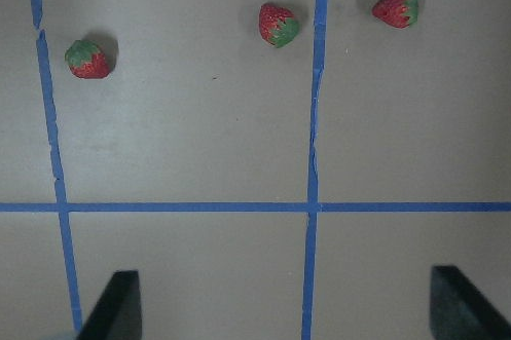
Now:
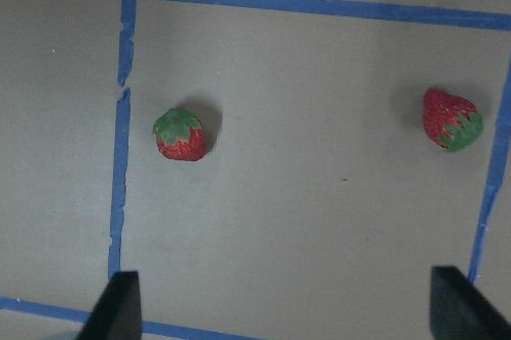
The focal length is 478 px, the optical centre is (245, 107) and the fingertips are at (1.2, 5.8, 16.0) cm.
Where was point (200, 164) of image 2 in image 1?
[107, 80]
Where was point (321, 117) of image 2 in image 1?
[190, 34]
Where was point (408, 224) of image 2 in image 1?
[264, 104]
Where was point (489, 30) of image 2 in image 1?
out of view
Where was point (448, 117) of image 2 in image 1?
[271, 23]
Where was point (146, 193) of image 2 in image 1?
[71, 108]
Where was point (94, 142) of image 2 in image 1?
[23, 74]
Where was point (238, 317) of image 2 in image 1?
[153, 190]
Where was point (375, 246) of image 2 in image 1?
[243, 123]
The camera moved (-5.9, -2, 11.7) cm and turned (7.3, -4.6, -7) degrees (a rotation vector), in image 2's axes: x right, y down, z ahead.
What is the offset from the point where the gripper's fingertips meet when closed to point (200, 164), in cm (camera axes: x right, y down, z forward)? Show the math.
Match in image 1: (107, 80)
Lens distortion: small
Corrected for the turn = (107, 80) rotated by (-7.3, 4.6, 7) degrees = (148, 127)
Shift in x = 148 − 200 = -52 px
Pixels from centre = 148 − 245 = -97 px
Depth = (focal length × move right − pixels from centre × move ahead) ÷ shift = (478 × (-5.9) − (-97) × 11.7) ÷ (-52) = (-2820.2 − (-1134.9)) ÷ (-52) = -1685.3 ÷ (-52) = 32.4 cm
Right of the camera = (x − centre x) × depth ÷ focal length = (200 − 245) × 32.4 ÷ 478 = -3.1 cm
Down from the camera = (y − centre y) × depth ÷ focal length = (164 − 107) × 32.4 ÷ 478 = 3.9 cm
From the fingertips = (right, down, depth) − fingertips = (-3.1, 3.9, 32.4) − (1.2, 5.8, 16.0) = (-4.3, -1.9, 16.4) cm
Between the fingers? no
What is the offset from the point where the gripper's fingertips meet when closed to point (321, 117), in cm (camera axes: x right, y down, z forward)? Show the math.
Match in image 1: (190, 34)
Lens distortion: small
Corrected for the turn = (190, 34) rotated by (-7.3, 4.6, 7) degrees = (234, 92)
Shift in x = 234 − 321 = -87 px
Pixels from centre = 234 − 245 = -11 px
Depth = (focal length × move right − pixels from centre × move ahead) ÷ shift = (478 × (-5.9) − (-11) × 11.7) ÷ (-87) = (-2820.2 − (-128.7)) ÷ (-87) = -2691.5 ÷ (-87) = 30.9 cm
Right of the camera = (x − centre x) × depth ÷ focal length = (321 − 245) × 30.9 ÷ 478 = 4.9 cm
Down from the camera = (y − centre y) × depth ÷ focal length = (117 − 107) × 30.9 ÷ 478 = 0.6 cm
From the fingertips = (right, down, depth) − fingertips = (4.9, 0.6, 30.9) − (1.2, 5.8, 16.0) = (3.7, -5.2, 14.9) cm
Between the fingers? no
